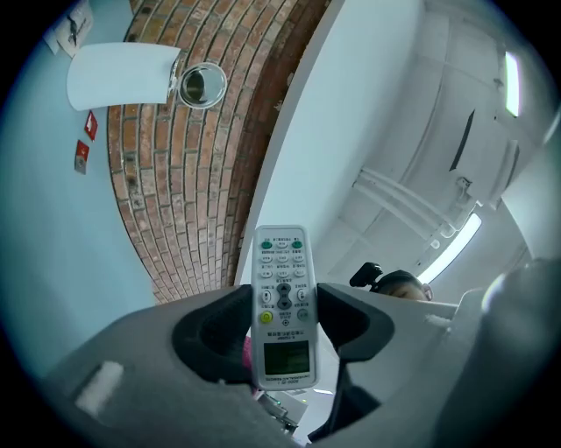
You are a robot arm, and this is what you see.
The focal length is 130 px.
Prompt: What's the distance to the point at (200,276) from the camera position (cm)?
Response: 92.8cm

Prompt: How far away does the remote control at (282,262) sit from the point where this was shot (cm)?
Response: 9.3cm

Prompt: In three-dimensional space, how far apart are the point at (200,276) and the point at (273,243) (cm)?
Response: 115.3cm

